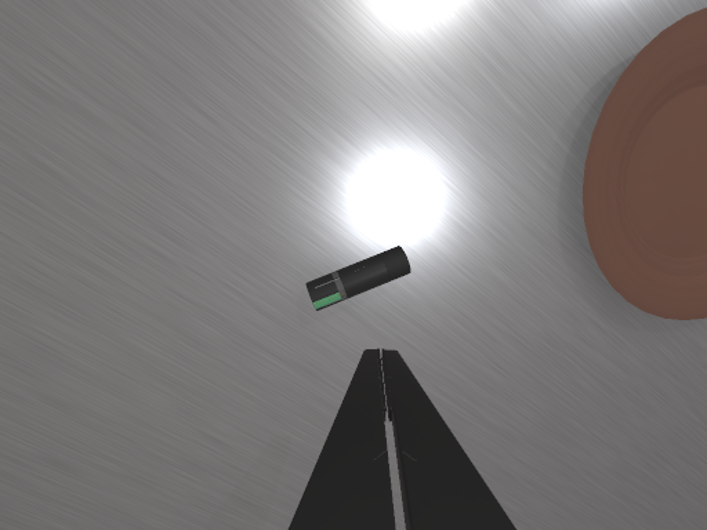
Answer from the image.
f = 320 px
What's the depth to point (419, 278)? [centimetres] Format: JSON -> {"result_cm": 24.1}
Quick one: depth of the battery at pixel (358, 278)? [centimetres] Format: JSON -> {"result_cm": 21.2}
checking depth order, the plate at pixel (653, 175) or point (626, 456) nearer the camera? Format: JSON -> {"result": "plate at pixel (653, 175)"}
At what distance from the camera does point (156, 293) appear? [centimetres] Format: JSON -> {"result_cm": 21.5}
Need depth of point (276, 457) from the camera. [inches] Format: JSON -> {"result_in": 9.8}
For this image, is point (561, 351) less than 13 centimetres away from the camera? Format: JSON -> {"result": false}
